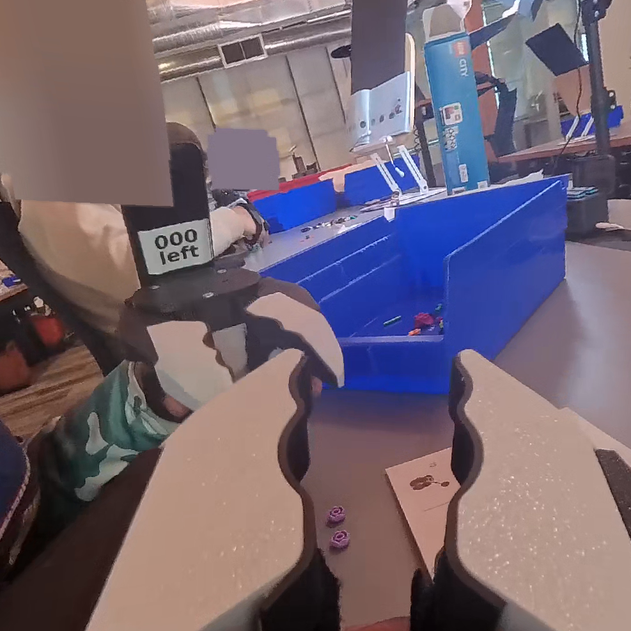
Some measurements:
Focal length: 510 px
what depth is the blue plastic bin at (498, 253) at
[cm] about 38.3 cm
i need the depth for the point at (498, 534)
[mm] about 70 mm
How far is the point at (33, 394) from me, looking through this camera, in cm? about 397.2 cm
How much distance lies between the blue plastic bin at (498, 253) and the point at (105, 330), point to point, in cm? about 98.1 cm
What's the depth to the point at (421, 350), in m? about 0.343 m
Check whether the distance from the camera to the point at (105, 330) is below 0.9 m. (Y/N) N
